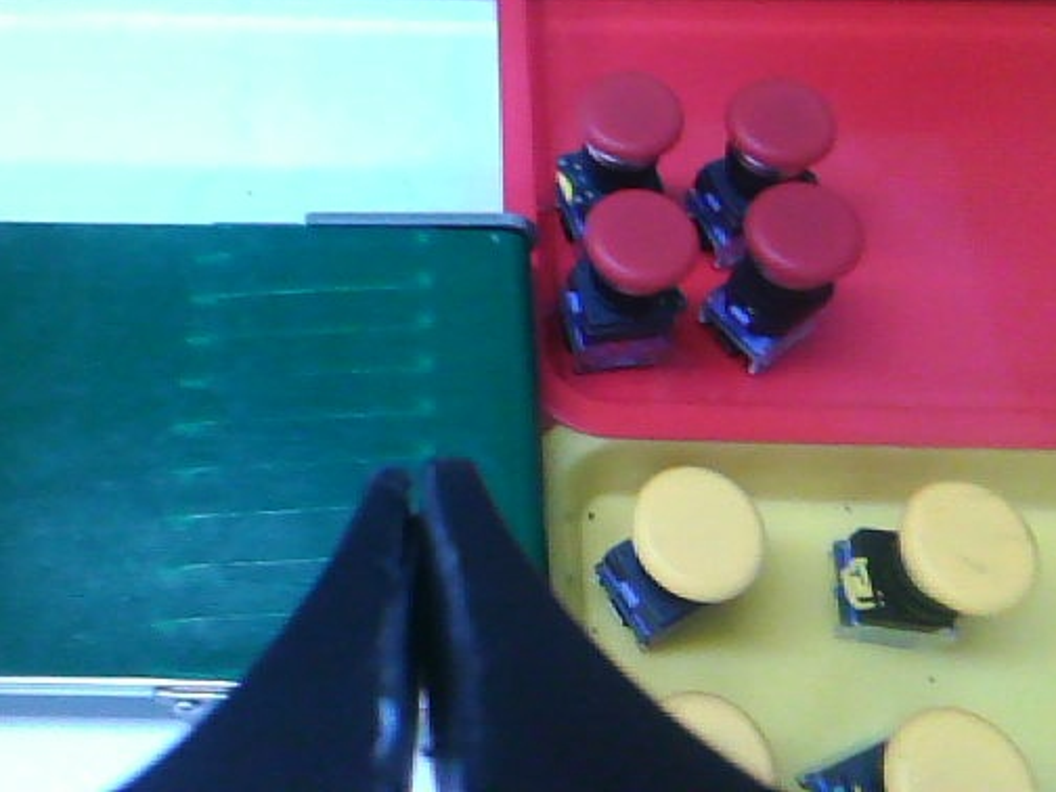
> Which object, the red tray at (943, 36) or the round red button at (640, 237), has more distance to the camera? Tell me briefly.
Looks like the red tray.
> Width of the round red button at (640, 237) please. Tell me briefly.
I'd estimate 0.037 m.
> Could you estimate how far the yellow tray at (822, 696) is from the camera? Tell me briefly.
0.340 m or so.
